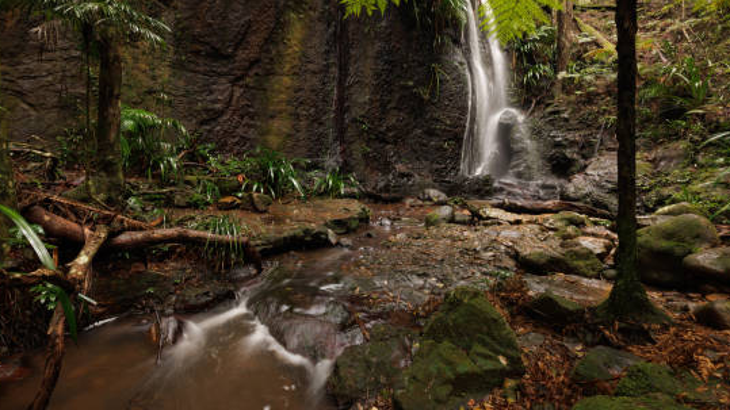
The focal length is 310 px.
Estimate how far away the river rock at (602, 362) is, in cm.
139.6
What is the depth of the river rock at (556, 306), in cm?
191.9
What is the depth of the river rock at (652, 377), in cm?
118.8
